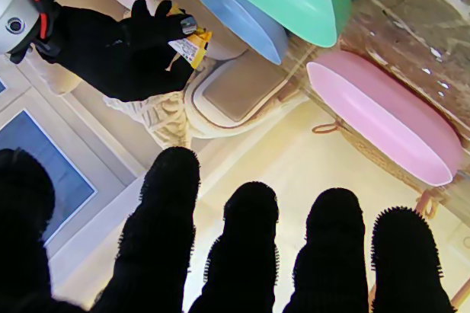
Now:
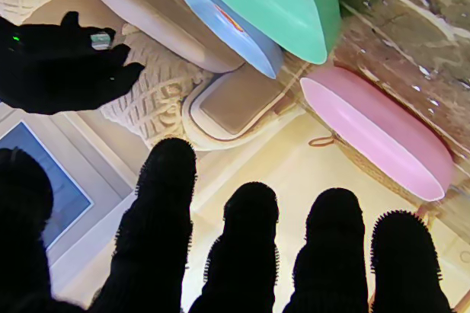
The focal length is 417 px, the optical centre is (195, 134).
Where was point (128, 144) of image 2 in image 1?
[130, 131]
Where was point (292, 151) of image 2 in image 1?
[296, 137]
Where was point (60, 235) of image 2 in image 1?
[63, 224]
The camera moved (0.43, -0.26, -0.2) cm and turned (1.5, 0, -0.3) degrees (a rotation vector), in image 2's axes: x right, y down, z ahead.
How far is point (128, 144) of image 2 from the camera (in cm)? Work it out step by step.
Match in image 1: (130, 131)
Lens distortion: small
Corrected for the turn = (130, 131) rotated by (-1.5, 0, 0.3) degrees = (130, 142)
Parallax in x = 130 - 128 = 2 px, too small to triangulate
Depth ≈ 67.7 cm
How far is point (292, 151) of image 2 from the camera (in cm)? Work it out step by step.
Match in image 1: (296, 137)
Lens distortion: small
Corrected for the turn = (296, 137) rotated by (-1.5, 0, 0.3) degrees = (296, 148)
Parallax in x = 296 - 292 = 4 px, too small to triangulate
Depth ≈ 66.5 cm
